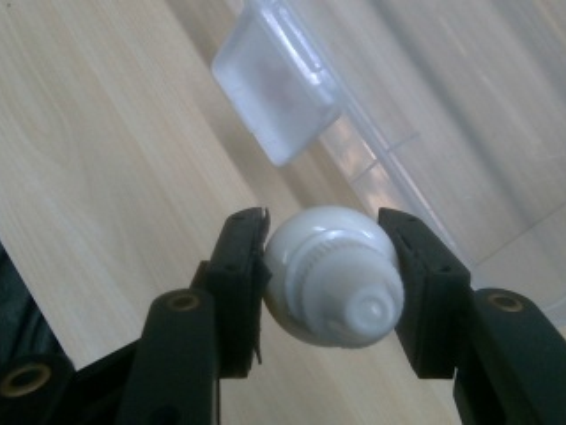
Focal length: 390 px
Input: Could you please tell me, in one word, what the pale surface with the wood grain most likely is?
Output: Table
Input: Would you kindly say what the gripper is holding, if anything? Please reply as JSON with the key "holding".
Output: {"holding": "white bottle"}
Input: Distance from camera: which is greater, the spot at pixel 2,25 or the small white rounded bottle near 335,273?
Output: The spot at pixel 2,25.
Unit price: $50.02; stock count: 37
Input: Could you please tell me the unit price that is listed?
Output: The unit price listed is $50.02.
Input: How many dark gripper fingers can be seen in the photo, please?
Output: There are two dark gripper fingers.
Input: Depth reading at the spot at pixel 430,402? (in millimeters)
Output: 250 mm.
